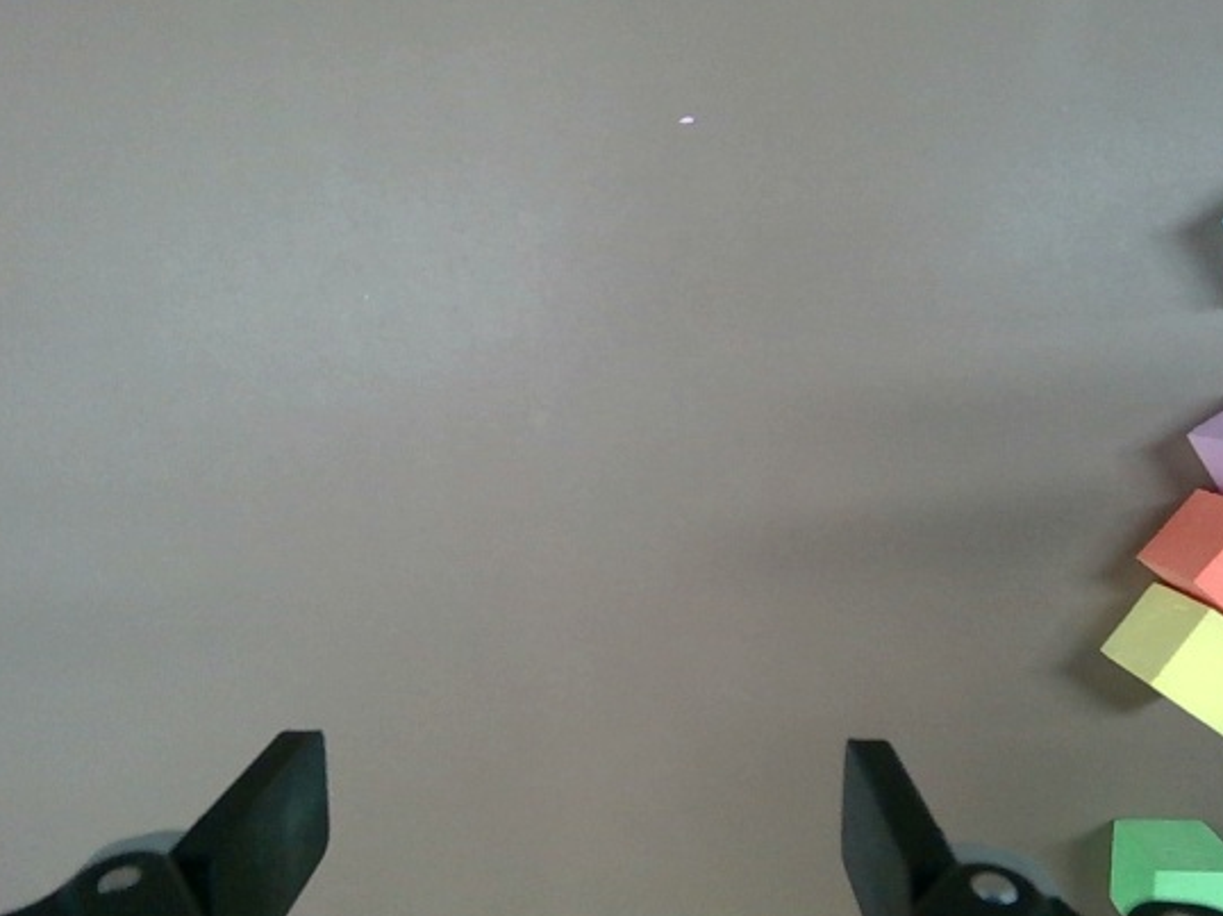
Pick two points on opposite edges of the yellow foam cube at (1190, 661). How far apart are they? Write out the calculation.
True span ≈ 5.9 cm
Opposite edges: (1166, 697), (1222, 617)
Apparent span = √((1222 - 1166)² + (697 - 617)²) = 98 px
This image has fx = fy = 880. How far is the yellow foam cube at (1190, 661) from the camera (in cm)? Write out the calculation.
Depth = focal length · true span / apparent span = 880 · 5.9 / 98 = 53.0 cm
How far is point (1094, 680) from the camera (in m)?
0.597
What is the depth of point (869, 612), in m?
0.595
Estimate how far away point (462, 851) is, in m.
0.629
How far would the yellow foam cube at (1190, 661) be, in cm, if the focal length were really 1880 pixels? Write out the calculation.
Depth = focal length · true span / apparent span = 1880 · 5.9 / 98 = 113.2 cm
